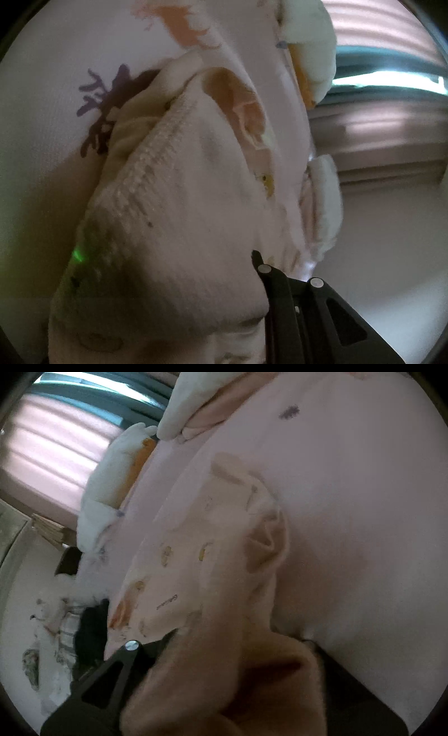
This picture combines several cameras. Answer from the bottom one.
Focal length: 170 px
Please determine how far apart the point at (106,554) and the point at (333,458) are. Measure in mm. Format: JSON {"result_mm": 707}
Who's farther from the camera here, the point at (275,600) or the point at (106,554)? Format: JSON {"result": "point at (106,554)"}
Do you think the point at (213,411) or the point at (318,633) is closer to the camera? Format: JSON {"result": "point at (318,633)"}
